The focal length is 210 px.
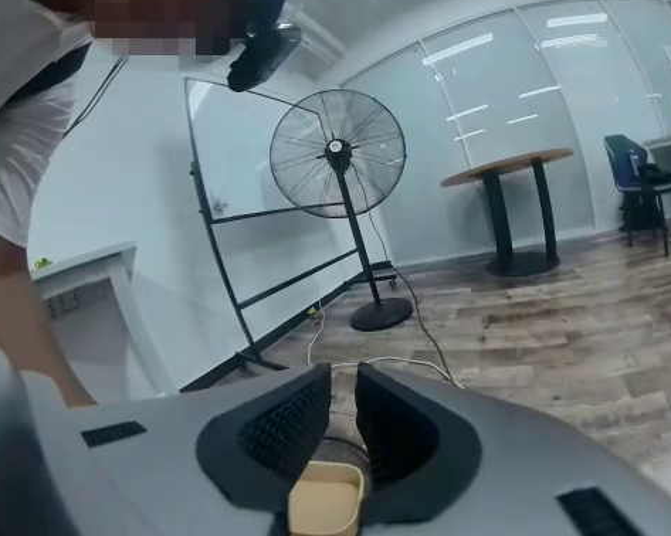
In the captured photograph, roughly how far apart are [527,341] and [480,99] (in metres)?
2.144

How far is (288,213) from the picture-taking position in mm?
1755

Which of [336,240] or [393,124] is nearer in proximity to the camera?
[393,124]

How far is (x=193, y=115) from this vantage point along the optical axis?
88.4 cm

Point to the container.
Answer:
[326, 504]

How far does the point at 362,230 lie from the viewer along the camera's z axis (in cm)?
262.6

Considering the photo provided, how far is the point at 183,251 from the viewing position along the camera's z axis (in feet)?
3.630

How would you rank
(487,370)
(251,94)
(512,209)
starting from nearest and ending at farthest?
(487,370), (251,94), (512,209)

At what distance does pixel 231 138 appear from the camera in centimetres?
107.1

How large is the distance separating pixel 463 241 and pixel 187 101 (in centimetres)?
252.5

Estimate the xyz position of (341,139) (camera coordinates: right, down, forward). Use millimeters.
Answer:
(26, -725, 1098)

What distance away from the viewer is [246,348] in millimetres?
1336

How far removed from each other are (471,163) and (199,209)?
232.0cm

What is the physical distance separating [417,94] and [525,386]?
2.538m

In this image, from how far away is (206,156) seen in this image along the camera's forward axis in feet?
3.117

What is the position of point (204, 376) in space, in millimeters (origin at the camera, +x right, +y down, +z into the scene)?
(-768, 642, 1104)

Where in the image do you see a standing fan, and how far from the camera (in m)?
(336, 153), 1.114 m

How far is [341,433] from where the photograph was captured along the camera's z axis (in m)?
0.602
